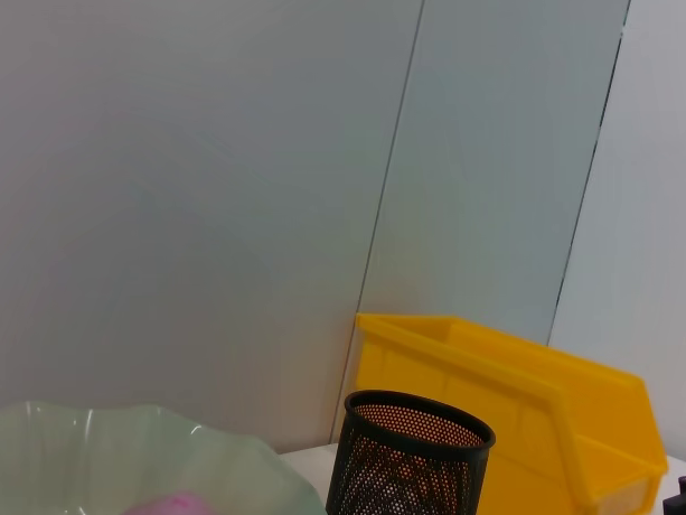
<question>Taking 0.7 m as the threshold, is the spot at pixel (203, 45) beyond it from the camera? True or false?</question>
<answer>false</answer>
<question>Need depth of the spot at pixel (159, 272) from the camera. No need to be exact.</question>
<answer>0.45 m</answer>
<question>If I drew a straight line from the spot at pixel (203, 45) to the spot at pixel (250, 77), how long would it be? No need to be exact.</question>
<answer>0.04 m</answer>
<question>Tell me how far it is between the spot at pixel (159, 272) and the spot at pixel (236, 54). No need to be exact.</question>
<answer>0.15 m</answer>
<question>Is it more than 0.8 m from the camera to the spot at pixel (80, 133)? True or false?</question>
<answer>false</answer>
<question>The spot at pixel (514, 357) or the spot at pixel (250, 77), which one's closer?</question>
<answer>the spot at pixel (250, 77)</answer>
<question>Estimate how far the spot at pixel (80, 133) lies from the spot at pixel (514, 357) in the physical scene. No need to be exact.</question>
<answer>0.40 m</answer>
<question>Tell me how far into the scene the spot at pixel (626, 365) sits, measured from the camera. No need to be exact.</question>
<answer>0.85 m</answer>
